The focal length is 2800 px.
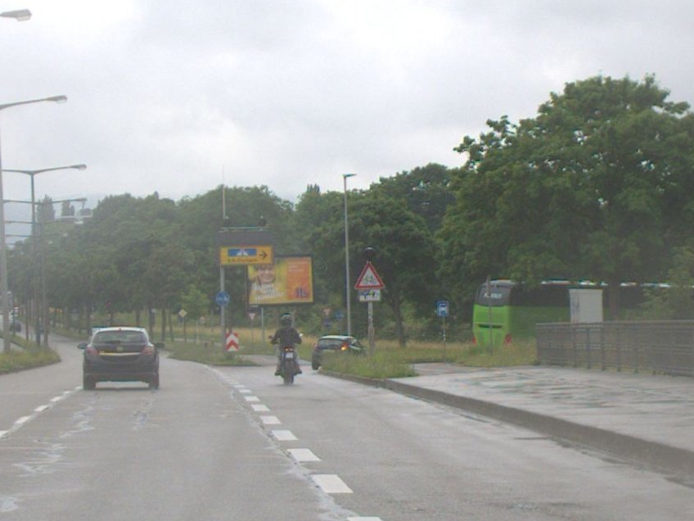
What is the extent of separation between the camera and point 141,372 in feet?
205

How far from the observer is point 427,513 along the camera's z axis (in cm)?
2042

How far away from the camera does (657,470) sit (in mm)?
25865

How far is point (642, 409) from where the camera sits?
35.1 metres

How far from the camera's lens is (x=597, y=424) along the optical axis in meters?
33.5

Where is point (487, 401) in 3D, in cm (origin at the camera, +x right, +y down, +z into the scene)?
(229, 229, 4591)

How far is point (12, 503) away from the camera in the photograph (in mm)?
21395

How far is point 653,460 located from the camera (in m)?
27.3

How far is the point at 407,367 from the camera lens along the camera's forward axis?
66.9m

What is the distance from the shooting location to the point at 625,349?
201 feet
